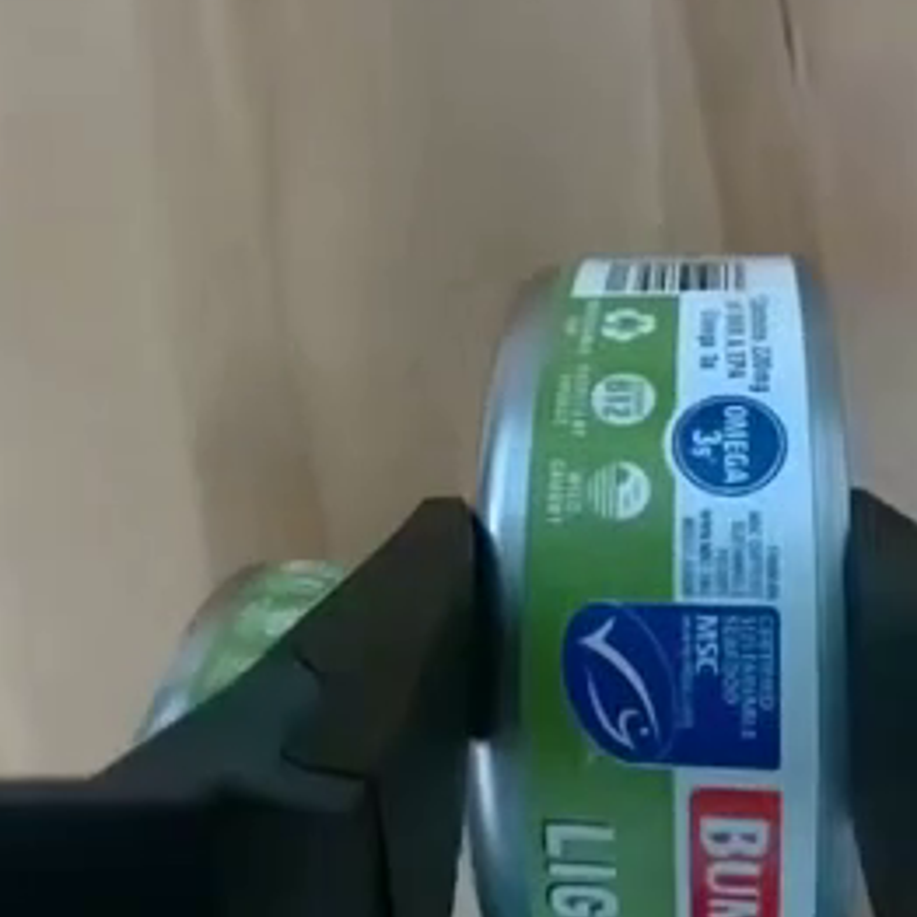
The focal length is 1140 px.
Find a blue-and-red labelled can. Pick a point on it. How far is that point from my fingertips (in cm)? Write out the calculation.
Where the fingertips would meet: pixel (644, 557), depth ≈ 11.0 cm
Blue-and-red labelled can: pixel (659, 827), depth ≈ 9.0 cm
Ahead = object depth − fingertip depth = 9.0 − 11.0 = -2.0 cm
Right of the fingertips ≈ 0.0 cm
Down from the fingertips ≈ 1.8 cm
Straight-line distance = √(ahead² + right² + down²) = √((-2.0)² + 0.0² + 1.8²) = 2.7 cm
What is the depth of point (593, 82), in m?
0.187
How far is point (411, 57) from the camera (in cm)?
18.9
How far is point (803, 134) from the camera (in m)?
0.185
